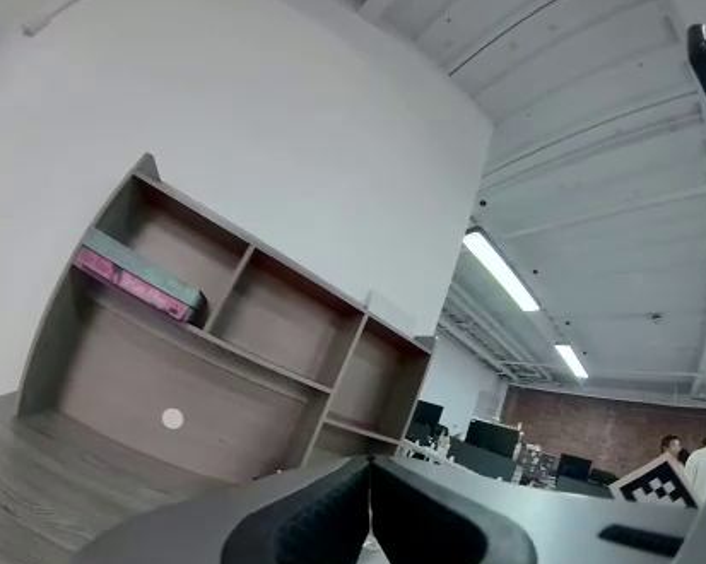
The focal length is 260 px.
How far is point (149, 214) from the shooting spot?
1.813 feet

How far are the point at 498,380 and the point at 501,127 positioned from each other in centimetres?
511.5

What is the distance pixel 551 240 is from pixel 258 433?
265.5cm

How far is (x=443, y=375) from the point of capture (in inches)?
173.28

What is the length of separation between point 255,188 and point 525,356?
16.476 ft

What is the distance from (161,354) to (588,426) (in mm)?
6021

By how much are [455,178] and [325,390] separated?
1.079m

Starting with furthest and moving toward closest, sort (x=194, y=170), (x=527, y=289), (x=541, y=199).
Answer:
(x=527, y=289)
(x=541, y=199)
(x=194, y=170)

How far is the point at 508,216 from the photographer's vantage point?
2108mm

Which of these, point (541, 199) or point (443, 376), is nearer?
point (541, 199)

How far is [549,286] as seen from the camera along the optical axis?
8.238 feet

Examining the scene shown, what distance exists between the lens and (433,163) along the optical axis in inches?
42.44

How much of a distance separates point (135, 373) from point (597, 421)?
6091mm

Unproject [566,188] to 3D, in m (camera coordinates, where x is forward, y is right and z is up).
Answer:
(1.603, 1.575, 0.780)

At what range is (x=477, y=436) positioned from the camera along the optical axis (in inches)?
88.47

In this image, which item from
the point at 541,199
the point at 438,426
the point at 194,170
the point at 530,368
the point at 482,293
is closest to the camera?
the point at 194,170

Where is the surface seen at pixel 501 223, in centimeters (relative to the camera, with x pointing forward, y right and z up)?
(220.9, 135.5, 59.1)

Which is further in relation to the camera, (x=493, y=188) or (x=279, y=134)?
(x=493, y=188)

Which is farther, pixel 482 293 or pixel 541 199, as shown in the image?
pixel 482 293

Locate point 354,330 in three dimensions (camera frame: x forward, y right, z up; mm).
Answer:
(623, 4, -118)

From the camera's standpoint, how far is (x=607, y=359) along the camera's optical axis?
2938 millimetres

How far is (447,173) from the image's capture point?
1.110m

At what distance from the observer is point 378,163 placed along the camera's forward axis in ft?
3.023
